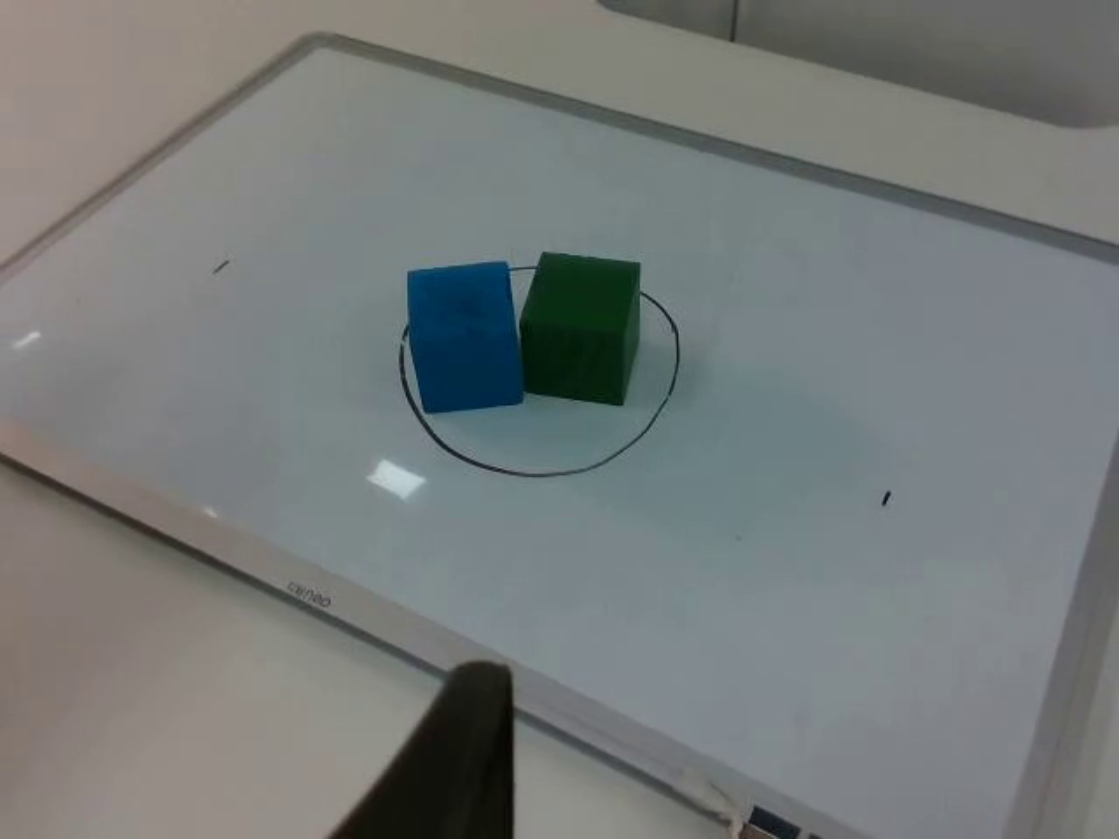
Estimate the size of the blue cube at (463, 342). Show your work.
Real size ≈ 6.8 cm
Edges: (455, 265), (471, 408)
Size in the image = sqrt((471 - 455)^2 + (408 - 265)^2) = 144 px
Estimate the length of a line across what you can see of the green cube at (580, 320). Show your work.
Real size ≈ 6.6 cm
Edges: (570, 397), (589, 258)
Size in the image = sqrt((589 - 570)^2 + (397 - 258)^2) = 140 px
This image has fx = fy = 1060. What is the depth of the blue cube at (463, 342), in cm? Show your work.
Depth = focal length * real size / size in the image = 1060 * 6.8 / 144 = 50.1 cm
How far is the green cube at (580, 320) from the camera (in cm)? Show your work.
Depth = focal length * real size / size in the image = 1060 * 6.6 / 140 = 50.0 cm
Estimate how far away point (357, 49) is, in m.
0.75
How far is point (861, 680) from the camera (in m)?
0.42
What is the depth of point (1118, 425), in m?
0.50
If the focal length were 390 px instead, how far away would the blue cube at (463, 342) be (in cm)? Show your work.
Depth = focal length * real size / size in the image = 390 * 6.8 / 144 = 18.4 cm
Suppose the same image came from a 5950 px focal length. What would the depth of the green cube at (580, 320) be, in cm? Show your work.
Depth = focal length * real size / size in the image = 5950 * 6.6 / 140 = 280.5 cm
